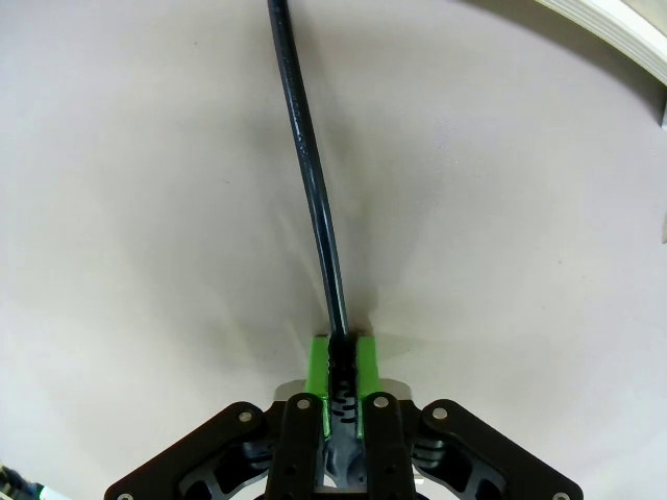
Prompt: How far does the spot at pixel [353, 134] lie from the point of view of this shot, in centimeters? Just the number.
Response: 12.1

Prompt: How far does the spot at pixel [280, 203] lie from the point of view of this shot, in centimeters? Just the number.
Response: 13.1

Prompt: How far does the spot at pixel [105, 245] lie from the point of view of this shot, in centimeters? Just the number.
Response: 13.8

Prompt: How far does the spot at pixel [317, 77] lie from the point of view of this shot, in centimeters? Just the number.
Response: 11.3

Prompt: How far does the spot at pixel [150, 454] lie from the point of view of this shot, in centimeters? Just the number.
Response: 19.3

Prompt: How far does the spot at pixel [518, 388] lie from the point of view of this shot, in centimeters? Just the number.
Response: 16.6

